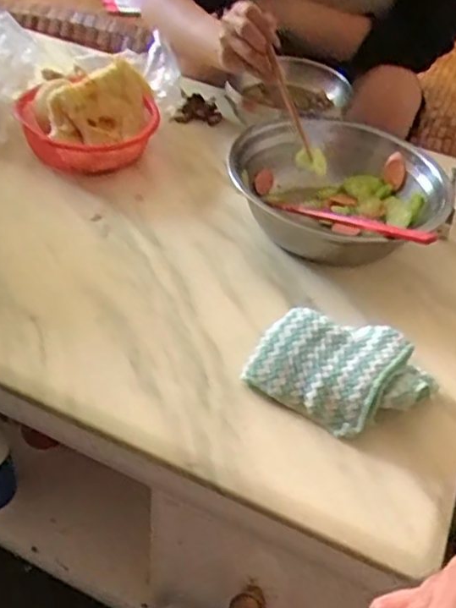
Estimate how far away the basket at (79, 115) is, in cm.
80.8
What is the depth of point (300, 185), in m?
0.705
